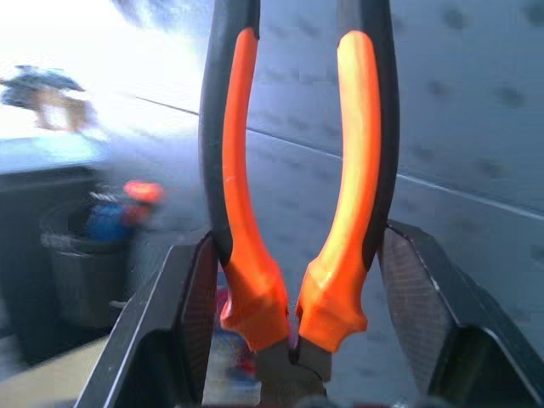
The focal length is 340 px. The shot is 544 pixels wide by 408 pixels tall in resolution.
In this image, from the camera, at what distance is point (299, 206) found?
28.2 centimetres

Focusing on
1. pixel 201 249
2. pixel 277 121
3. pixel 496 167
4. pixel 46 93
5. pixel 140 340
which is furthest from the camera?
pixel 46 93

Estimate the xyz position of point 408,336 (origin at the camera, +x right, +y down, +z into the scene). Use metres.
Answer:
(0.033, 0.031, 0.078)

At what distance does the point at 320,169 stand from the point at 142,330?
21.3 cm

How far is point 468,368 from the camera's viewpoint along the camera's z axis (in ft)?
0.20

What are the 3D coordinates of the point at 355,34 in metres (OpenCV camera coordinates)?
(0.020, -0.039, 0.077)

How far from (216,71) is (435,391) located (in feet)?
0.27

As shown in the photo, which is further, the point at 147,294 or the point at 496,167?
the point at 496,167

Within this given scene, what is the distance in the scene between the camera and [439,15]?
175mm

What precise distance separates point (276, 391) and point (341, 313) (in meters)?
0.03

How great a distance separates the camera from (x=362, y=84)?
77mm

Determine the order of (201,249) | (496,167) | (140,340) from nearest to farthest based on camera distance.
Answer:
(140,340)
(201,249)
(496,167)

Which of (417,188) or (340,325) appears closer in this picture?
(340,325)

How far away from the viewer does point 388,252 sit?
89 mm

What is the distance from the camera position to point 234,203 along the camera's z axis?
0.278ft

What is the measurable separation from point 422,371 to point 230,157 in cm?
6.4

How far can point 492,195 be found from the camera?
175 millimetres

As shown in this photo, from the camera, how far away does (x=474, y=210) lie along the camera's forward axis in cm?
18.2

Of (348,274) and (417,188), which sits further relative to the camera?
(417,188)

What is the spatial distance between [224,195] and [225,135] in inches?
0.58

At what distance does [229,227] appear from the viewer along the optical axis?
0.278 ft

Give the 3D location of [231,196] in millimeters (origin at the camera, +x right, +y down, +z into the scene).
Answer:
(-9, -2, 84)
